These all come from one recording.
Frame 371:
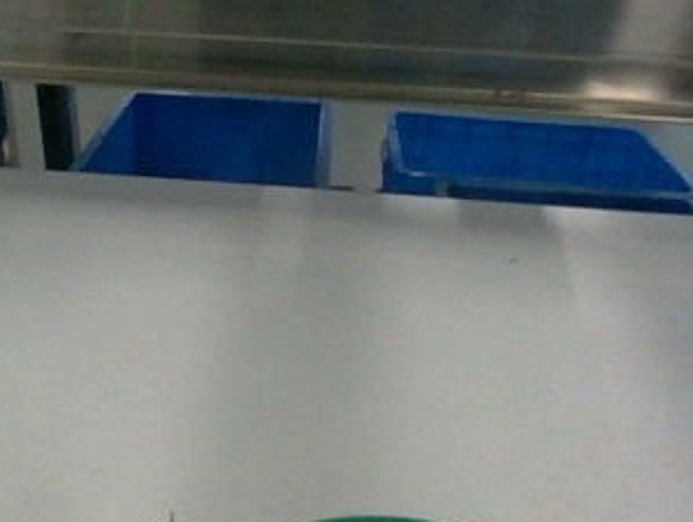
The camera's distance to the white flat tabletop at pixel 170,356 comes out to 0.488 m.
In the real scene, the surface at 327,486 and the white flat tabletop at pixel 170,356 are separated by 0.121 m, point to point.
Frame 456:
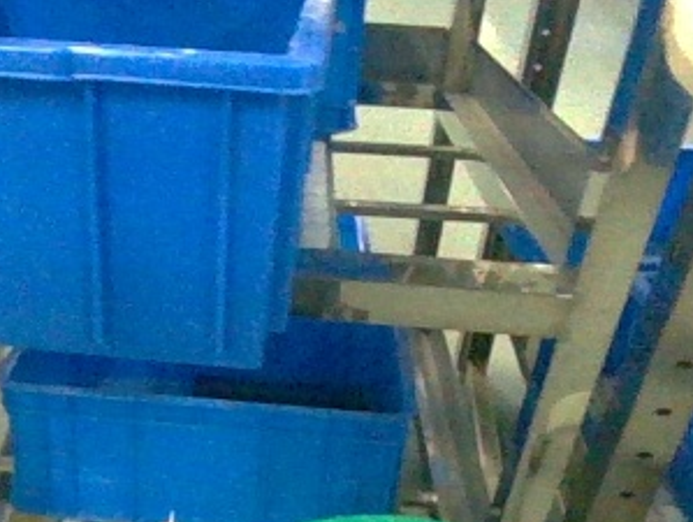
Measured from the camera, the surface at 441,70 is 1.349 m away.
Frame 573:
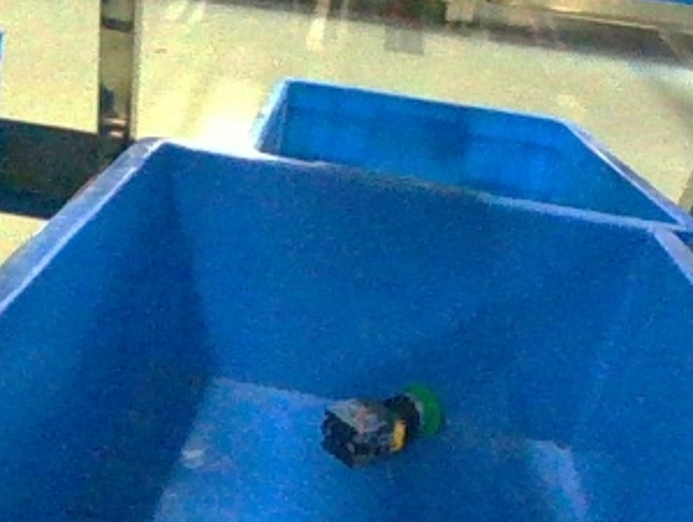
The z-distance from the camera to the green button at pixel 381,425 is 0.604 m.
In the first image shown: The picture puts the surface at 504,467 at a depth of 0.444 m.
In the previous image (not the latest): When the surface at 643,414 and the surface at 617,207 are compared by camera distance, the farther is the surface at 643,414.
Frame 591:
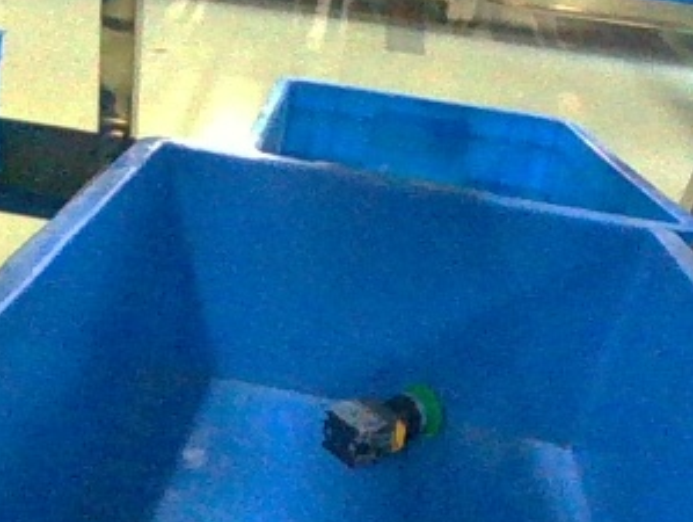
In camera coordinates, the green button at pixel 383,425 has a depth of 0.603 m.
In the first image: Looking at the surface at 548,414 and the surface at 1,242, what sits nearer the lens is the surface at 548,414.
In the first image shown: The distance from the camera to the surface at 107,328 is 0.503 m.
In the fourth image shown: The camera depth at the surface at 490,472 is 0.627 m.
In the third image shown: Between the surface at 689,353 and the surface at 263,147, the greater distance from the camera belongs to the surface at 263,147.
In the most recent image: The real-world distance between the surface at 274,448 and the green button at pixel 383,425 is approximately 0.073 m.
